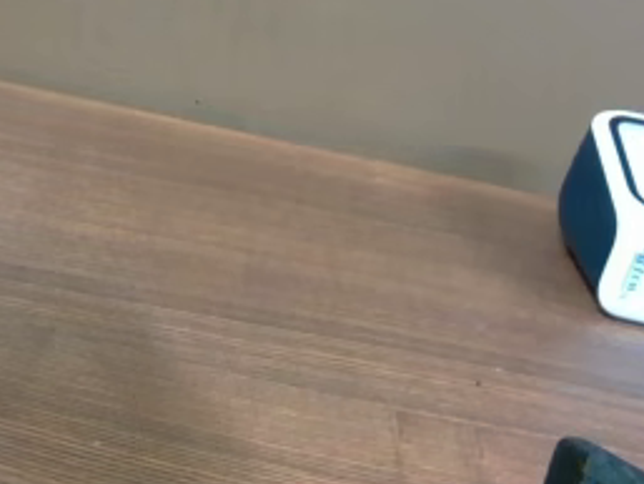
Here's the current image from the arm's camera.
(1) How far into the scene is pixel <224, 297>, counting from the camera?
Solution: 43.8 centimetres
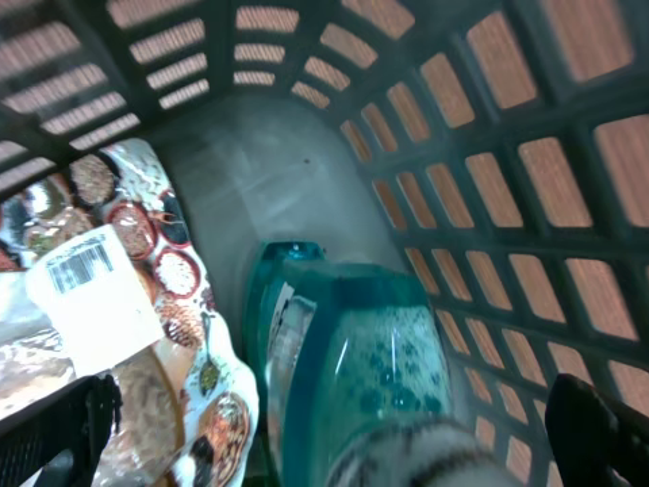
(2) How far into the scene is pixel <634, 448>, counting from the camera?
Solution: 6.7 centimetres
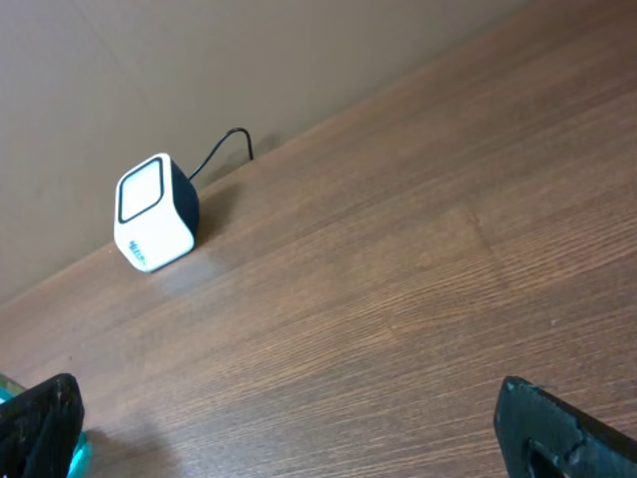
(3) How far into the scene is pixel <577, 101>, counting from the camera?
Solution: 35.6 centimetres
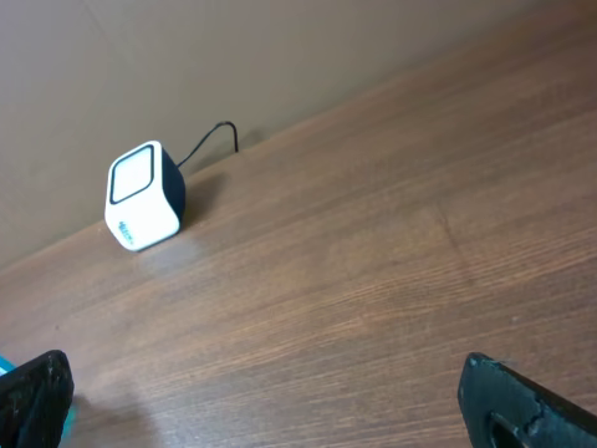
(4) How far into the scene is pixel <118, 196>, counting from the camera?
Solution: 50.0 centimetres
